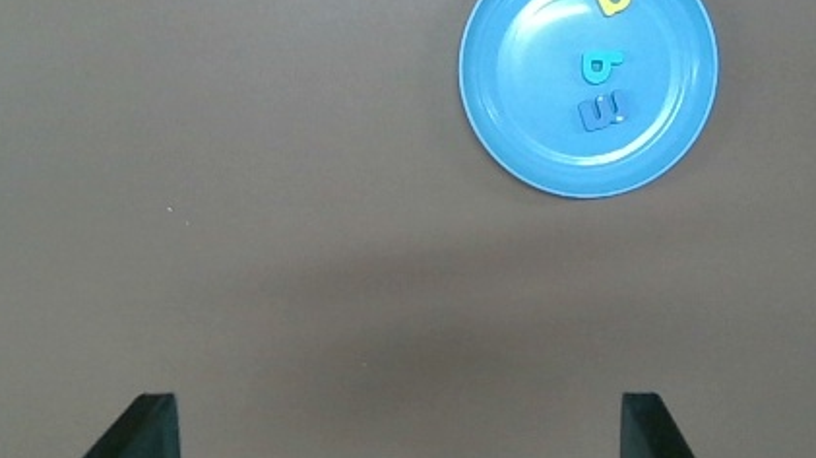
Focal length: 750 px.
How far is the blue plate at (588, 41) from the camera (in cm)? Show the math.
True size ≈ 19.6 cm
Edges: (460, 67), (718, 67)
Size in pixels = 718 - 460 = 258 px
Depth = focal length * true size / size in pixels = 750 * 19.6 / 258 = 57.0 cm
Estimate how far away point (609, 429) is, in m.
0.615
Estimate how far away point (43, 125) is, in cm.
59.6
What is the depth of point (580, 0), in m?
0.579
